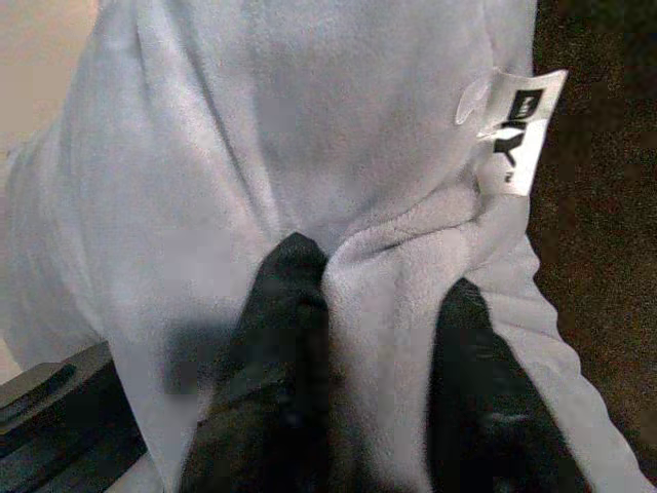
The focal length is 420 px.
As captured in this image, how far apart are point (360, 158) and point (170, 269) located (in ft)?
0.163

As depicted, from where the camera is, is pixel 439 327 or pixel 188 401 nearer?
pixel 439 327

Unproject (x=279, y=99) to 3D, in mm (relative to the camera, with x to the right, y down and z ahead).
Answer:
(-9, -28, 81)

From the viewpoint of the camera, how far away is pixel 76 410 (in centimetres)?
10.7

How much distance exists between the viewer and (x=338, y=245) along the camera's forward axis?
8.8cm

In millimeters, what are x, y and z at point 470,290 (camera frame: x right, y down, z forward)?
(27, 9, 79)

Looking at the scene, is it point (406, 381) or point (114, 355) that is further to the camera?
point (114, 355)

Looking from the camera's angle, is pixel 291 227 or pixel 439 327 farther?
pixel 291 227

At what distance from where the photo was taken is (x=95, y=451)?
10.9 cm

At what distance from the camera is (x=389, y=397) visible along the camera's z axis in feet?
0.225

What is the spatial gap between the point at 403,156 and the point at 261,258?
3.8 centimetres

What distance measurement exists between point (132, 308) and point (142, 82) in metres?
0.051

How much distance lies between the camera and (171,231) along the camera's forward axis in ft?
0.308

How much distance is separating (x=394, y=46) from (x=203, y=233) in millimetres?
54

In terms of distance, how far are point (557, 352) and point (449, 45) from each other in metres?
0.073

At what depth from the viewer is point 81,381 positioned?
0.109 meters

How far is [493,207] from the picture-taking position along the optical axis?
86 mm

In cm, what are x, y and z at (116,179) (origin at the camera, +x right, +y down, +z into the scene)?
(-5.0, -1.5, 9.8)

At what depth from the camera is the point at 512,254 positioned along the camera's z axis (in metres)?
0.099

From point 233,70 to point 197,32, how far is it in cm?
1.1

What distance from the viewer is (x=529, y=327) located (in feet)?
0.324
